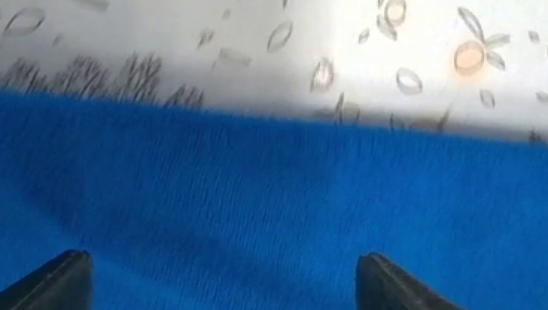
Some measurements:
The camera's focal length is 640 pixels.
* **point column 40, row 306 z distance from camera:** 10.9 centimeters
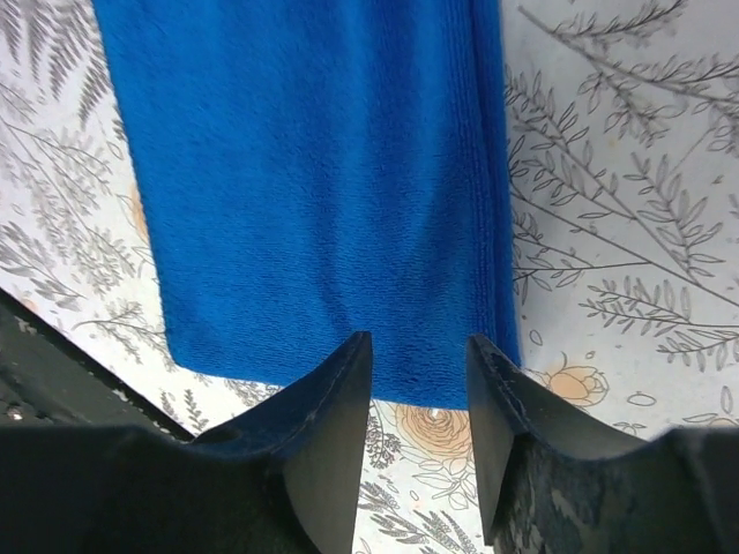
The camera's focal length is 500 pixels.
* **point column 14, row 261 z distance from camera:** 30.0 centimeters
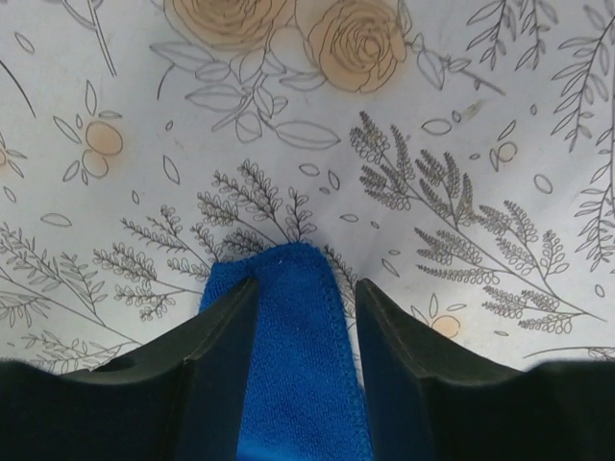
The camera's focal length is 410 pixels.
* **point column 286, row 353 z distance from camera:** 16.3 centimeters
